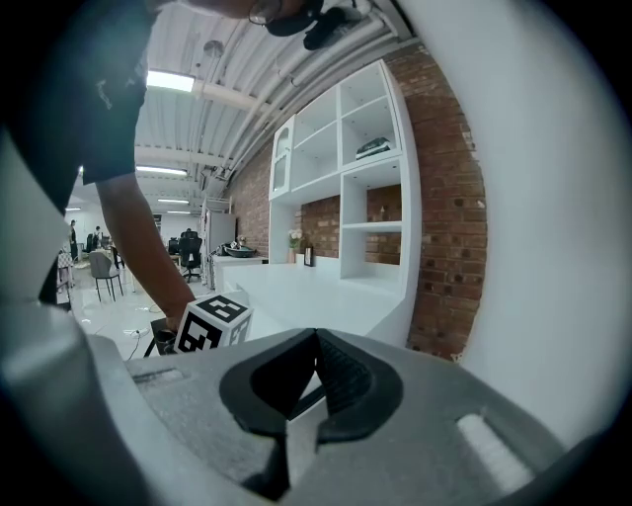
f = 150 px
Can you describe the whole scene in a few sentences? A gripper with black jaws is in the foreground of a bright indoor space, facing a white shelving unit with a desk-like surface. A person in a dark short-sleeved top leans in on the left, with a hand beside a cube covered in black-and-white marker patterns. Chairs and other people can be seen farther back under ceiling lights.
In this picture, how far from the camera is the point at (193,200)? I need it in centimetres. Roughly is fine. 442 centimetres
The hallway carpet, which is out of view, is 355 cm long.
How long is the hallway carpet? The hallway carpet is 355 cm long.
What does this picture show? It shows a wide-angle view from a gripper in an open room, with a white shelving unit ahead and a person reaching down on the left.
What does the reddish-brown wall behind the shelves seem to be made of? It seems to be made of brick.
